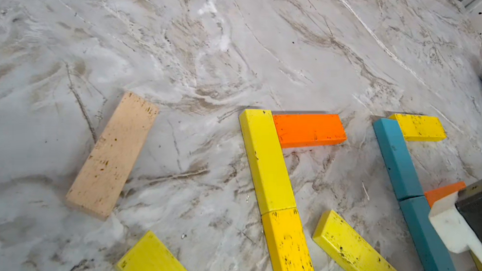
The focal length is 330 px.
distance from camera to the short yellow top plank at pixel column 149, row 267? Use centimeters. 21.4 cm
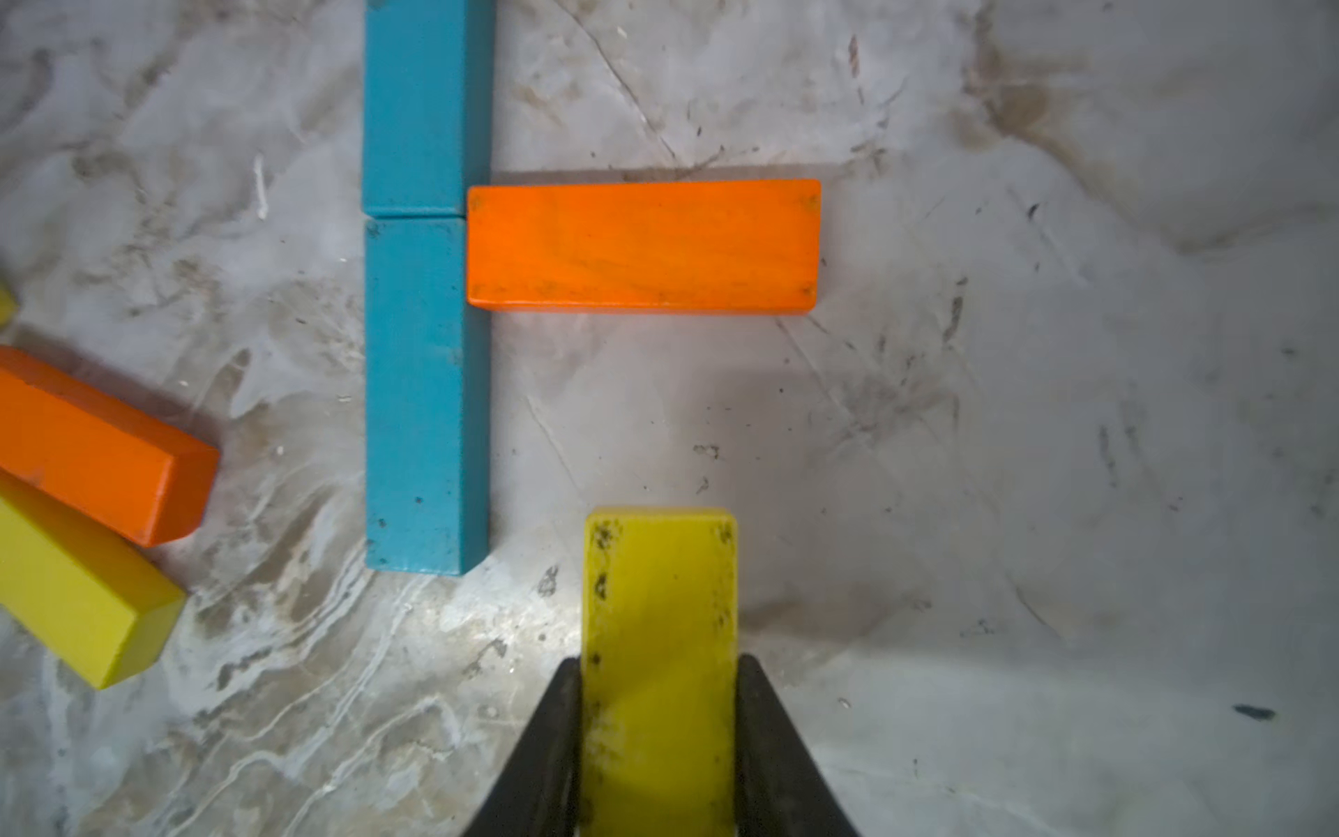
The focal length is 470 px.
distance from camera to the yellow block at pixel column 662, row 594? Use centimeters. 8.3 cm
